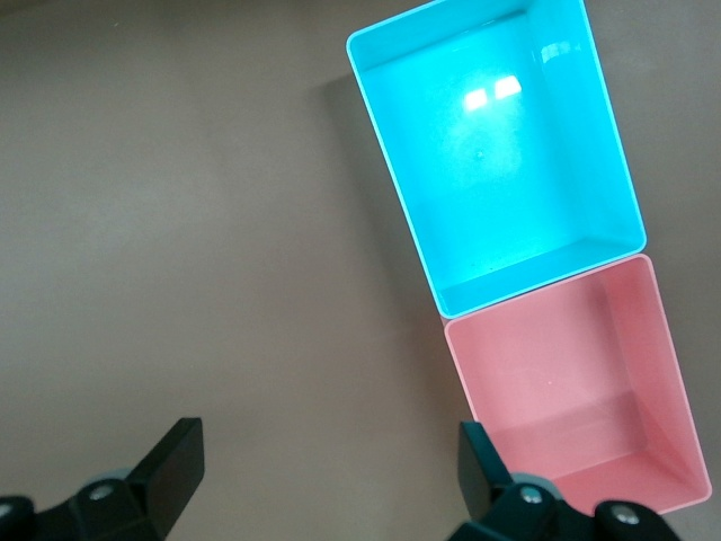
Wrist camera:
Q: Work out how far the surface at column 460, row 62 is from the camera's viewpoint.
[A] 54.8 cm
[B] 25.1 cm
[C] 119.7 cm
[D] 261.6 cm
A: A
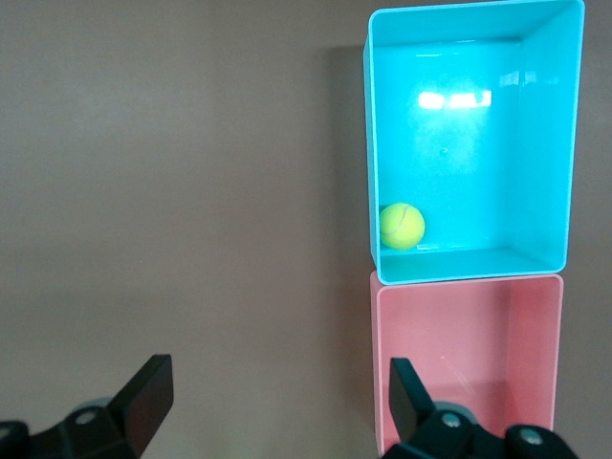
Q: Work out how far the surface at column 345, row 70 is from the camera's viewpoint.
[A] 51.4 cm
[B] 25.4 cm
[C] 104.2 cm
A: A
